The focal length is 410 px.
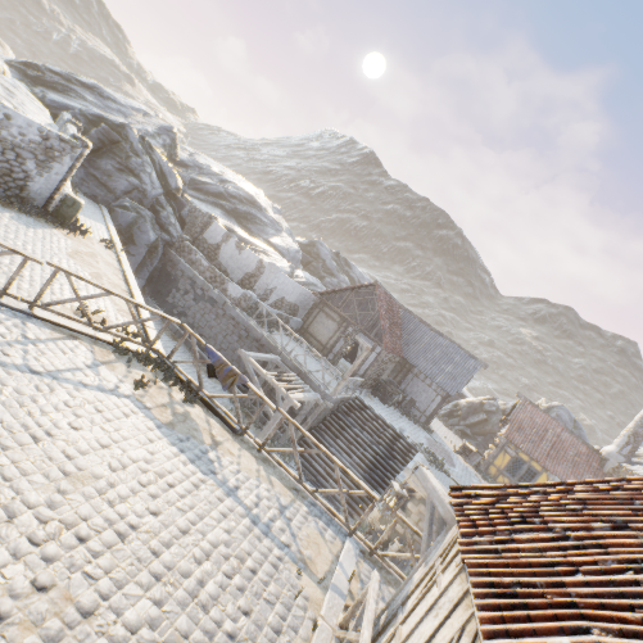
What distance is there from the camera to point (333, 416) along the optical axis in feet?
72.7

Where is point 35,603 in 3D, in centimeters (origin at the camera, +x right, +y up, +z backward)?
(-305, -298, -463)

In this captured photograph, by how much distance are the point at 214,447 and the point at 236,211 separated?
29.6 metres

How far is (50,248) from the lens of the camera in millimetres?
12957

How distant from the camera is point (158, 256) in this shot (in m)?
24.3

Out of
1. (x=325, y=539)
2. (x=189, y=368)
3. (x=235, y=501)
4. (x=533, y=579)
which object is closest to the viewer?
(x=533, y=579)

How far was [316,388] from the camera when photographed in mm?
20252

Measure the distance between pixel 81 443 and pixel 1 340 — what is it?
275 cm

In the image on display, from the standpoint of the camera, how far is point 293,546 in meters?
8.40

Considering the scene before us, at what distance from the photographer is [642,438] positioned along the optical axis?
87.1 feet

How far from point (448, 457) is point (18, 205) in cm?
2486

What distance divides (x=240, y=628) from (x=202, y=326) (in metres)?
18.3

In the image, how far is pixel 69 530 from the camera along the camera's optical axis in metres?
5.57

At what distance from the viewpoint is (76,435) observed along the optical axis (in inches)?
277

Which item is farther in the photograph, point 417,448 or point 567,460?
point 567,460

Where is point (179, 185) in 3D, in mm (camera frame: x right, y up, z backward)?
(-9548, 9179, -26778)

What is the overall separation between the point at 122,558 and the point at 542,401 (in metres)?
38.0

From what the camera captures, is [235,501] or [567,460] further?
[567,460]

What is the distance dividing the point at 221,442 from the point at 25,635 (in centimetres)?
558

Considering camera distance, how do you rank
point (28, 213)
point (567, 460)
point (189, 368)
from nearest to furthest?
point (28, 213) < point (189, 368) < point (567, 460)

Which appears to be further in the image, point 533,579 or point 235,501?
point 235,501

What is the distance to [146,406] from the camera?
29.9 ft

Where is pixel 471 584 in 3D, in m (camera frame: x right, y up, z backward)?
(1.55, -2.68, -4.49)
